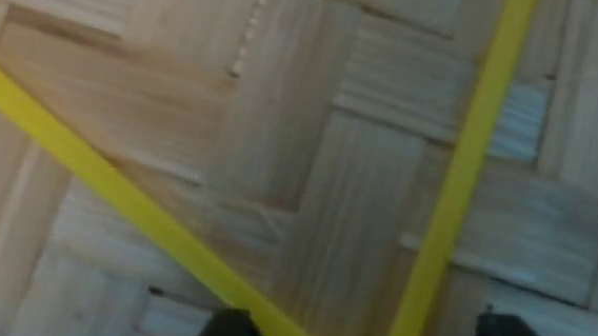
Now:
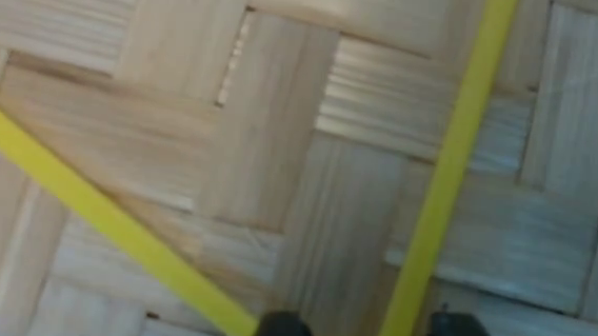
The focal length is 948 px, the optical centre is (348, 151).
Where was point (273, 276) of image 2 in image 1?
moved
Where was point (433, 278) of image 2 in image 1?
moved
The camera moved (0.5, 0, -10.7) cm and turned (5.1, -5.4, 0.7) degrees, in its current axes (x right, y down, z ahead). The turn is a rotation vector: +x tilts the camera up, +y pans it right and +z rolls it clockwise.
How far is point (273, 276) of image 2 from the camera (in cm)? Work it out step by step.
Match in image 1: it moved, so can't triangulate
Depth by eye ≈ 12.4 cm
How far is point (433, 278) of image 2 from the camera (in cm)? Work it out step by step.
Match in image 1: it moved, so can't triangulate
Depth by eye ≈ 12.4 cm
